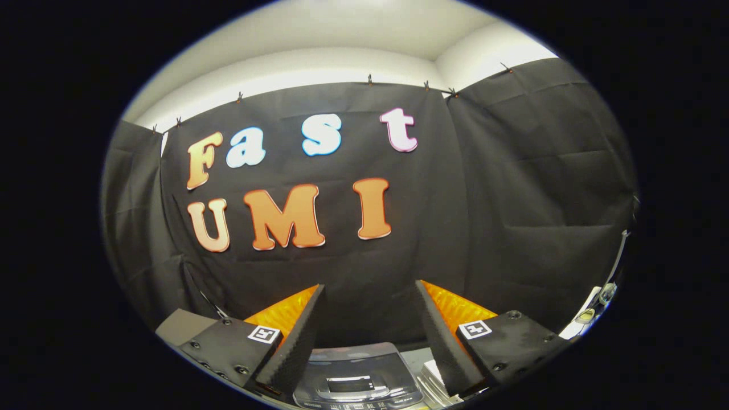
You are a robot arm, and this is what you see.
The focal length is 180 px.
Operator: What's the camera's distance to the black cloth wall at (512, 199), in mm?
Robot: approximately 716 mm
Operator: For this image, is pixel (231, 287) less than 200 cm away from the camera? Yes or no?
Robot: yes
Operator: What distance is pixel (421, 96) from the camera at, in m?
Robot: approximately 0.952 m
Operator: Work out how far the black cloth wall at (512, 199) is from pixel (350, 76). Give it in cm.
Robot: approximately 124.9 cm
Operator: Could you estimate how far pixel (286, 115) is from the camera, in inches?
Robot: approximately 30.5 in
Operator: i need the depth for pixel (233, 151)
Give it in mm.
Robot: approximately 714 mm
